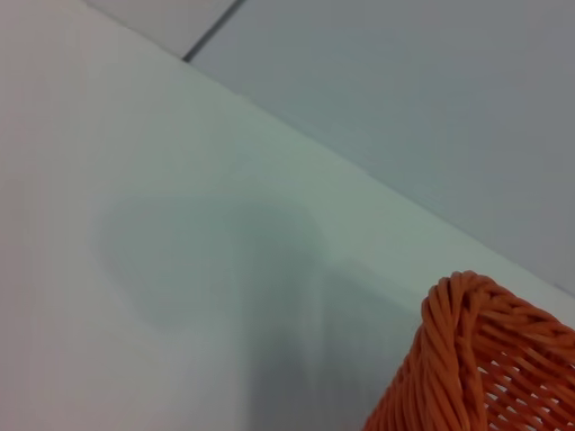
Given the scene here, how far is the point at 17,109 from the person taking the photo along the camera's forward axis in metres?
0.29

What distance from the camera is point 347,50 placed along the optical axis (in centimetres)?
39.0

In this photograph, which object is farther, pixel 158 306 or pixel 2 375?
pixel 158 306

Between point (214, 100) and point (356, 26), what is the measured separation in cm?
9.0

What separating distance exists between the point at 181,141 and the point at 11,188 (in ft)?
0.35

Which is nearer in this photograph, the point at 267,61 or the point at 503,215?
the point at 267,61

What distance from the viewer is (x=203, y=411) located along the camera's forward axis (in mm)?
273

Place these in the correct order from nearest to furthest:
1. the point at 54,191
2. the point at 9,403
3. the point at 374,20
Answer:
the point at 9,403 < the point at 54,191 < the point at 374,20

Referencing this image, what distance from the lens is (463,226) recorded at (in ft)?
1.76

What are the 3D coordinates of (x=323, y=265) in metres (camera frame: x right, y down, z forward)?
(0.020, 0.028, 0.387)

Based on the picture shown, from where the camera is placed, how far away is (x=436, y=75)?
40.8cm

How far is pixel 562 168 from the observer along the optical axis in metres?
0.48

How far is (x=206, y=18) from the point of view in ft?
1.22

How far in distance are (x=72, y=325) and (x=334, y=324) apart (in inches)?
6.08

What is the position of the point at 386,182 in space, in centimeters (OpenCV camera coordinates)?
(7.1, -2.3, 49.1)

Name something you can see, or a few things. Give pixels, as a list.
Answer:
- basket (505, 409)

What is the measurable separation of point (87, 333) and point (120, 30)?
7.23 inches

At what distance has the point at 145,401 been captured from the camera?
0.26 m
